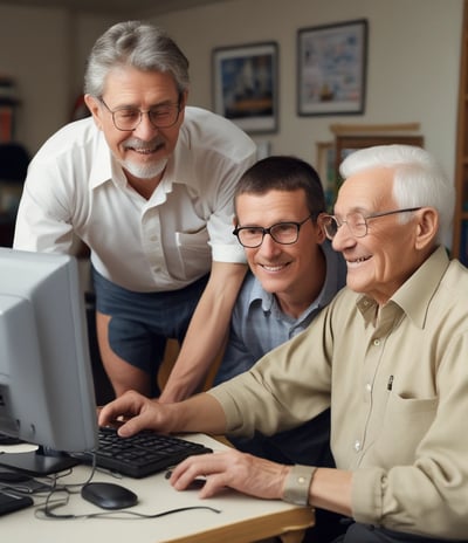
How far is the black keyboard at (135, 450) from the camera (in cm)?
158.1
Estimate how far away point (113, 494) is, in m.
1.373
